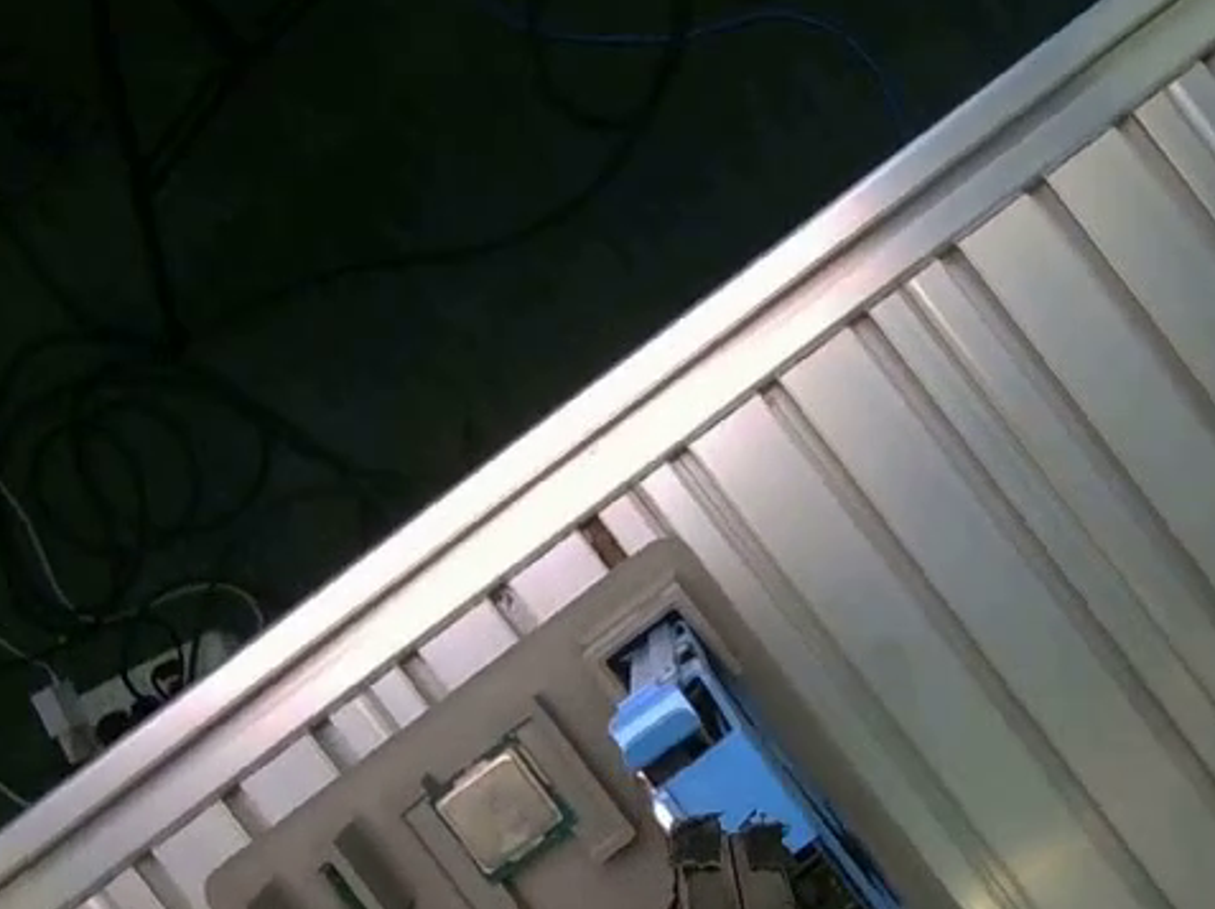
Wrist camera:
the processor chip at (495, 810) depth from viewpoint (mm) = 332
the processor chip at (495, 810) width estimate (mm) = 32
